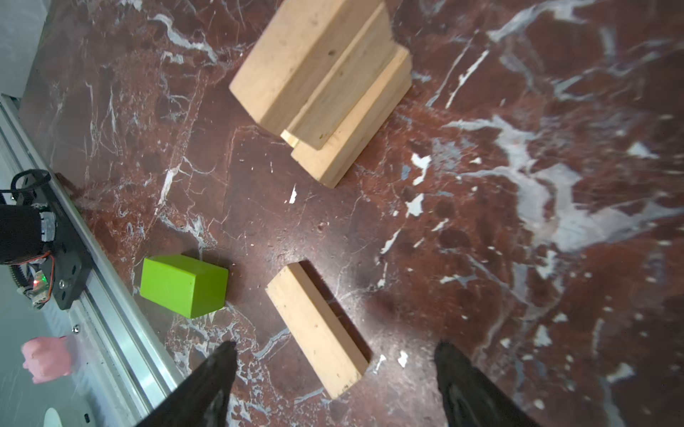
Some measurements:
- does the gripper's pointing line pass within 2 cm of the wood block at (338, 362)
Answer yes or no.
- no
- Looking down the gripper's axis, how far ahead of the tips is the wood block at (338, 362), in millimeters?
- 27 mm
